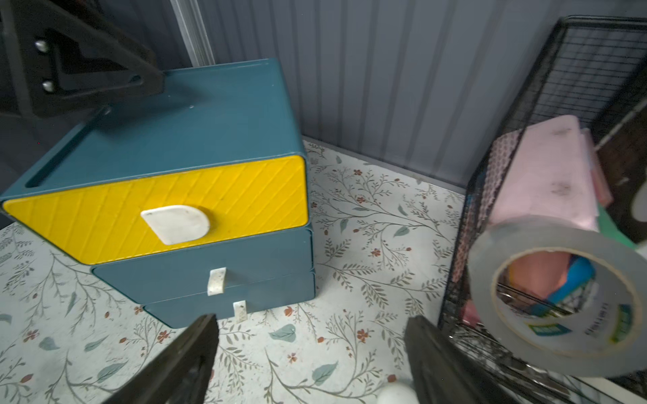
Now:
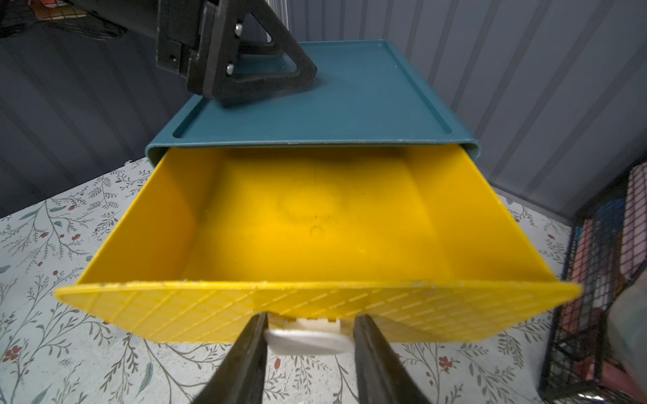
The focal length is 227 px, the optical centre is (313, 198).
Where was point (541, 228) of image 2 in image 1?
[442, 201]
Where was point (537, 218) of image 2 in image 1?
[440, 192]
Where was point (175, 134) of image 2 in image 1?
[30, 183]
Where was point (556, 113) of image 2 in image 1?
[437, 102]
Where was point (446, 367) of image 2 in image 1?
[363, 338]
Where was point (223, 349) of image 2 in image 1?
hidden
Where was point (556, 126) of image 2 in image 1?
[440, 113]
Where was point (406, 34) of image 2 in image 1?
[312, 44]
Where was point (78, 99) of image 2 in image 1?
out of view
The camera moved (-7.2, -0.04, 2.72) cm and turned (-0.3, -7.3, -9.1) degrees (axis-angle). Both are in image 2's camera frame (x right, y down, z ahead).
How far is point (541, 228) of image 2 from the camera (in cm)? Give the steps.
Same point in image 1: (442, 201)
Lens distortion: small
Without the rotation = (442, 201) rotated by (0.3, 7.3, 9.1) degrees = (481, 225)
Disparity in x = 481 - 541 = -60 px
Pixels from centre = 481 - 313 = 168 px
Depth = (focal length × move right - pixels from centre × move ahead) / disparity = (227 × (-7.2) - 168 × 2.72) / (-60) = (-1634.4 - 456.96) / (-60) = -2091.36 / (-60) = 34.9 cm
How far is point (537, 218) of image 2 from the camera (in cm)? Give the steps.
Same point in image 1: (440, 192)
Lens distortion: small
Without the rotation = (440, 192) rotated by (0.3, 7.3, 9.1) degrees = (480, 215)
Disparity in x = 480 - 537 = -57 px
Pixels from centre = 480 - 313 = 167 px
Depth = (focal length × move right - pixels from centre × move ahead) / disparity = (227 × (-7.2) - 167 × 2.72) / (-57) = (-1634.4 - 454.24) / (-57) = -2088.64 / (-57) = 36.6 cm
